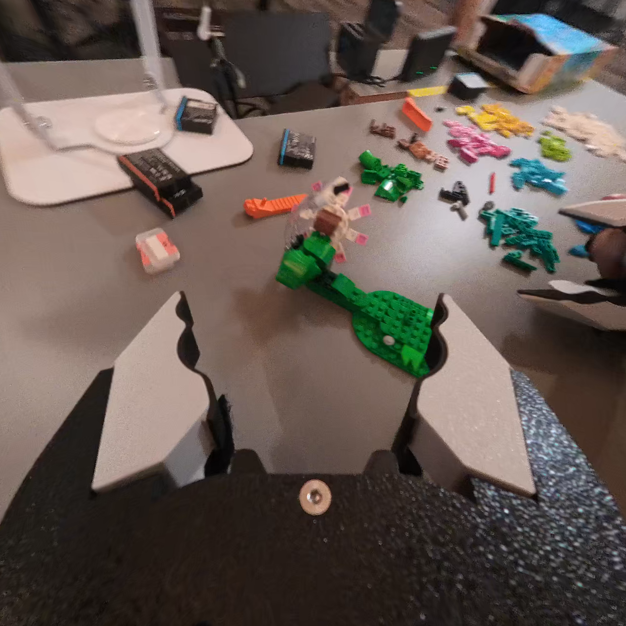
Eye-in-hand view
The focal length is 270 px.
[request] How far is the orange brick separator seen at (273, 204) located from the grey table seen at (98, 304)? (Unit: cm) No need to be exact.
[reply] 17 centimetres
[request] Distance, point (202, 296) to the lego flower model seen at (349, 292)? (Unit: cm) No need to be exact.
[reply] 12 centimetres
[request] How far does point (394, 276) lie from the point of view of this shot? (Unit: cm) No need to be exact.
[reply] 25 centimetres
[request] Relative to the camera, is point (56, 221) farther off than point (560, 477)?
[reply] Yes
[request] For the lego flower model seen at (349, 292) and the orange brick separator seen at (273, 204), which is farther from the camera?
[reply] The orange brick separator
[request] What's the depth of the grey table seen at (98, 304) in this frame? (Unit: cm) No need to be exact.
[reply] 20 centimetres
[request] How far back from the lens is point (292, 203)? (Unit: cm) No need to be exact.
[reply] 27 centimetres
